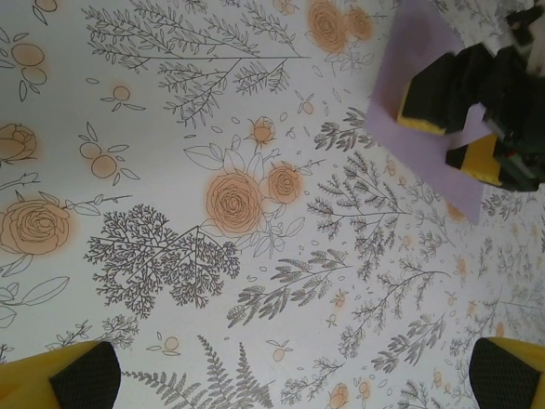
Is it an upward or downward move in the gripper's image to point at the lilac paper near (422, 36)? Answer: Up
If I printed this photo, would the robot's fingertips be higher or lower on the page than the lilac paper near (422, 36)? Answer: Lower
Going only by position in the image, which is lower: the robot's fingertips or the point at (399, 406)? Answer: The point at (399, 406)
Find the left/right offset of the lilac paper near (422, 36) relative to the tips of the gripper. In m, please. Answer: Right by 0.139 metres
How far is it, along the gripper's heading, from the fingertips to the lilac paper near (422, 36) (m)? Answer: 0.353 metres
